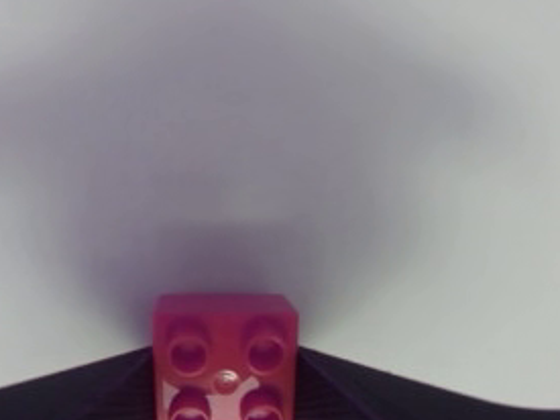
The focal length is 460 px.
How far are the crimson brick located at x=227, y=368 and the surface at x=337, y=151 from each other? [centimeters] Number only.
6.3
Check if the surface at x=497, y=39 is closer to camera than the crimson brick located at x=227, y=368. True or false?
False.
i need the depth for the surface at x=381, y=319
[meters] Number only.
0.126
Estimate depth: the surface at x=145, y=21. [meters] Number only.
0.114
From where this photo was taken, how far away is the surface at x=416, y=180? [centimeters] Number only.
12.8
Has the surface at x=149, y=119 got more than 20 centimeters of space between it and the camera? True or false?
False.
